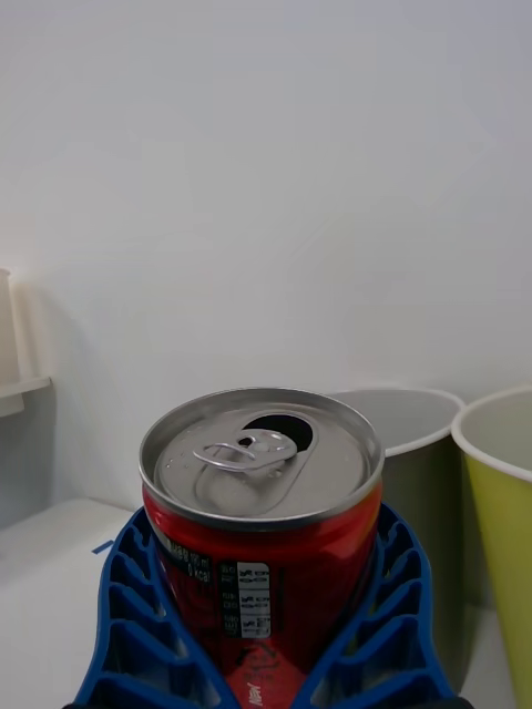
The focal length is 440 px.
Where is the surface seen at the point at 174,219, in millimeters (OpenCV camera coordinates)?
(-125, -189, 604)

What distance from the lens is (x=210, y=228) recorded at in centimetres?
57.1

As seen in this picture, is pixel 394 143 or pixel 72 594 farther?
pixel 72 594

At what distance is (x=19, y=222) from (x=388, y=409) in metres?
0.79

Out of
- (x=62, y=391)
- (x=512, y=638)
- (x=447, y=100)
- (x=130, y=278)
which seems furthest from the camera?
(x=62, y=391)

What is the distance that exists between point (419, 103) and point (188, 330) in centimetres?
39.6

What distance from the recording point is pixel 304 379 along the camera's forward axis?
528 mm

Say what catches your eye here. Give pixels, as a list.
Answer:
- can (264,521)

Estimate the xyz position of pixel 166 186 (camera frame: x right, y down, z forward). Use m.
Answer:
(-0.135, -0.234, 0.600)

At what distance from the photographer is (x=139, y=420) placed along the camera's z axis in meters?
0.74

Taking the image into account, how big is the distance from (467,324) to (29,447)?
38.64 inches

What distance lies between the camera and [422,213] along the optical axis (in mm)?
412

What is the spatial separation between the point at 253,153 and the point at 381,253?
0.658 feet

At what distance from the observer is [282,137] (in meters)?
0.48

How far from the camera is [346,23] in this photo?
420mm

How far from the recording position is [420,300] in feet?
1.39

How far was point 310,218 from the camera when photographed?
1.585ft

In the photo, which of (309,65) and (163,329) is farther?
(163,329)
